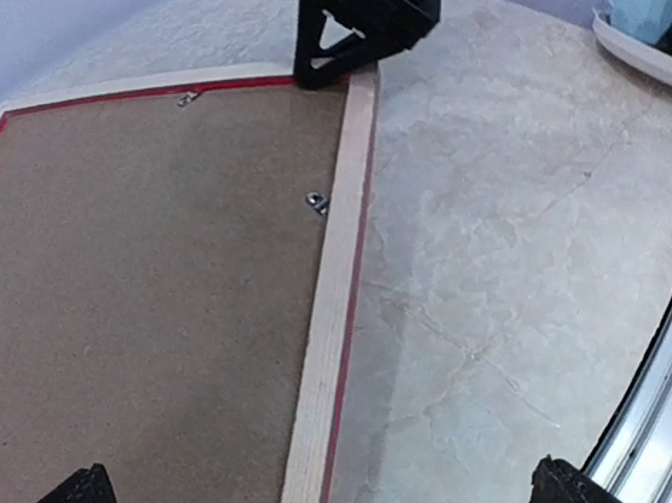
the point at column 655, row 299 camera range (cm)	28.5
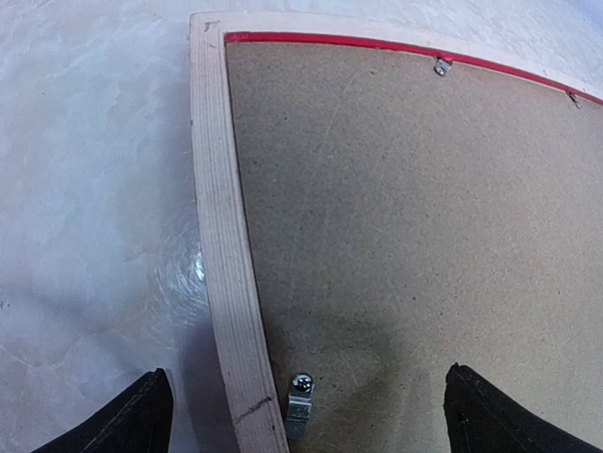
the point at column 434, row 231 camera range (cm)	13.1
